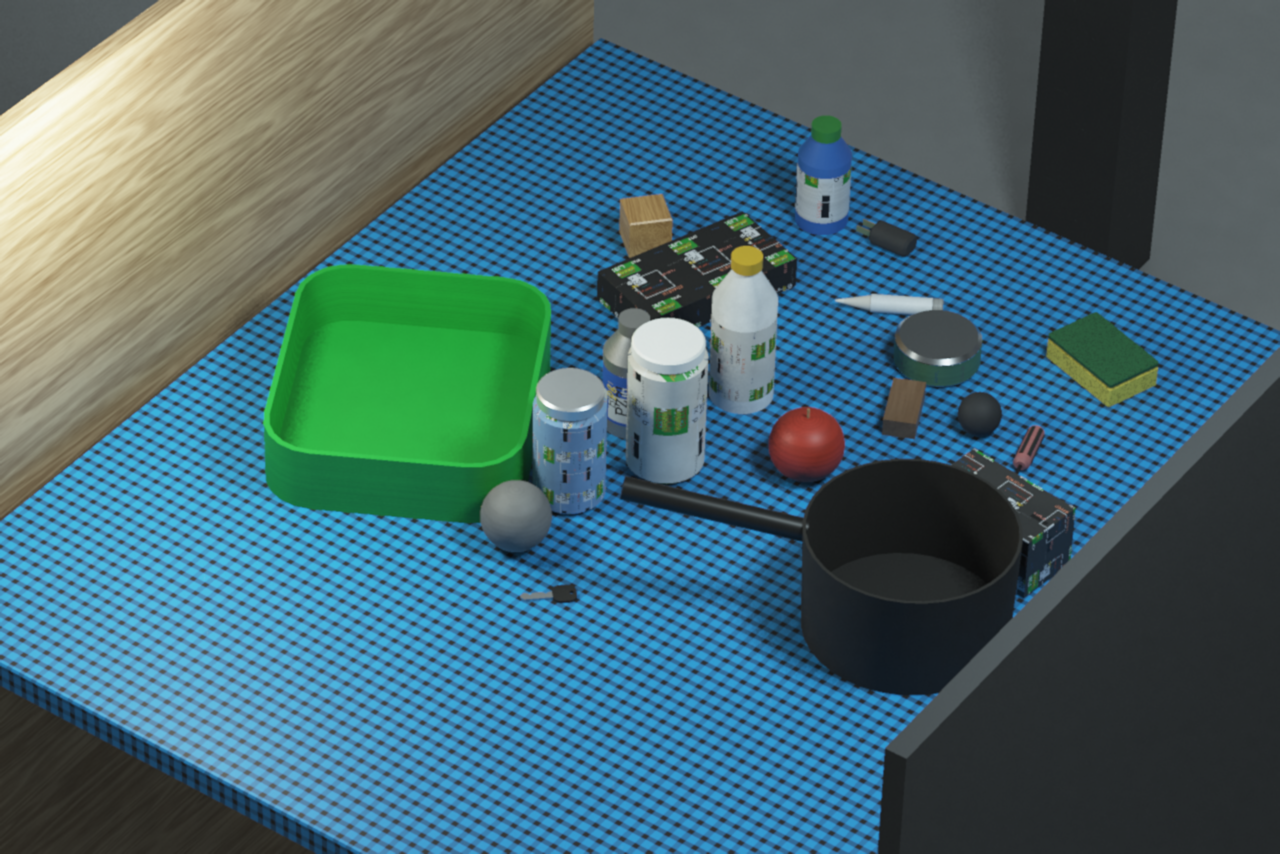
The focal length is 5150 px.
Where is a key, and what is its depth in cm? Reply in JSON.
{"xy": [556, 594], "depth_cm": 475.6}
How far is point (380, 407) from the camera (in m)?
4.96
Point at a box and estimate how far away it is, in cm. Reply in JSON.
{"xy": [691, 271], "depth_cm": 507.5}
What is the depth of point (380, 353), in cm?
502.0
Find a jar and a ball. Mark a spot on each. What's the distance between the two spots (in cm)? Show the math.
Jar: pixel (570, 440), depth ~ 478.1 cm
Ball: pixel (979, 414), depth ~ 491.9 cm
Difference across the image ~ 39.0 cm
Depth difference = 491.9 - 478.1 = 13.8 cm
Total distance = sqrt(difference across the image**2 + depth difference**2) = sqrt(39.0**2 + 13.8**2) = 41.4 cm
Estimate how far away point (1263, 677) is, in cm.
461.9
